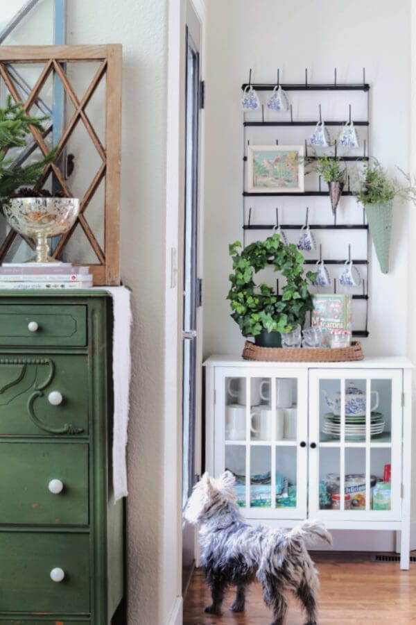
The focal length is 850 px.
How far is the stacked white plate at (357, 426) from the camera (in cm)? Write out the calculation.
Edge pixels: (322, 427), (385, 425)
Actual size ≈ 26.2 cm
Apparent size = √((385 − 322)² + (427 − 425)²) = 63 px
Depth = focal length × actual size / apparent size = 850 × 26.2 / 63 = 353.5 cm
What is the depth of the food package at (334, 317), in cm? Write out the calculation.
Edge pixels: (331, 294), (331, 348)
Actual size ≈ 22.8 cm
Apparent size = 348 − 294 = 54 px
Depth = focal length × actual size / apparent size = 850 × 22.8 / 54 = 358.9 cm
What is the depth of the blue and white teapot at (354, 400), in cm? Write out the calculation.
Edge pixels: (324, 400), (379, 400)
Actual size ≈ 22.6 cm
Apparent size = 379 − 324 = 55 px
Depth = focal length × actual size / apparent size = 850 × 22.6 / 55 = 349.3 cm
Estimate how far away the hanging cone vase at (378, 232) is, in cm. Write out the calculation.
Edge pixels: (382, 202), (382, 273)
Actual size ≈ 31.1 cm
Apparent size = 273 − 202 = 71 px
Depth = focal length × actual size / apparent size = 850 × 31.1 / 71 = 372.3 cm
